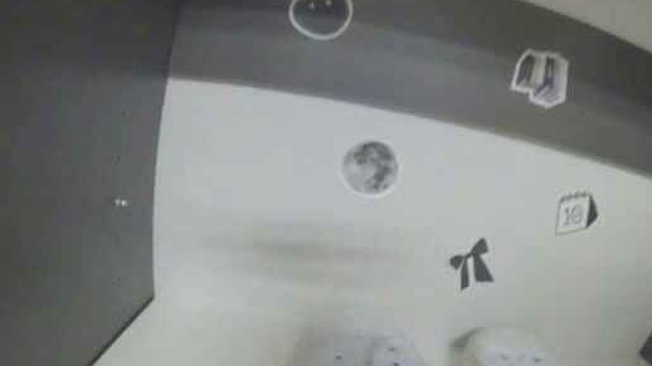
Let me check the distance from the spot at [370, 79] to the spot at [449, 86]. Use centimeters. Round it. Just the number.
6
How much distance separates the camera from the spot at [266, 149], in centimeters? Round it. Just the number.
30
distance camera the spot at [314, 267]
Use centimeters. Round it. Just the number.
32
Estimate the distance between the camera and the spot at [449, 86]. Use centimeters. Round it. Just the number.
29
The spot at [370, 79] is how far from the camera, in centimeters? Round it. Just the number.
29
